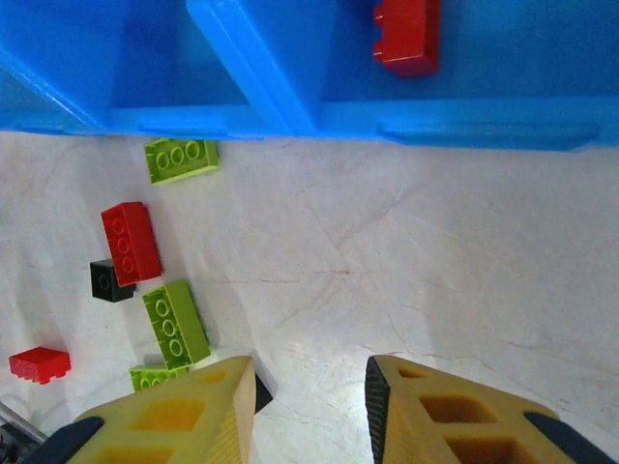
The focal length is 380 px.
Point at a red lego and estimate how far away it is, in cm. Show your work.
Location: (407, 50)
Edge pixels: (382, 38), (438, 38)
Apparent size = 438 - 382 = 56 px
Real size ≈ 2.8 cm
Depth = focal length × real size / apparent size = 380 × 2.8 / 56 = 19.0 cm
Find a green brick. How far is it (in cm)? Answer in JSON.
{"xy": [179, 331], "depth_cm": 29.0}
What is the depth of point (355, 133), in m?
0.162
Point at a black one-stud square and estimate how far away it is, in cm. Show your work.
Location: (106, 289)
Edge pixels: (111, 260), (115, 301)
Apparent size = √((115 - 111)² + (301 - 260)²) = 41 px
Real size ≈ 3.5 cm
Depth = focal length × real size / apparent size = 380 × 3.5 / 41 = 32.4 cm
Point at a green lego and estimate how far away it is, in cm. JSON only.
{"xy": [172, 159], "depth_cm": 27.9}
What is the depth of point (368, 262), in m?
0.225
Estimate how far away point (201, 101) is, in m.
0.271
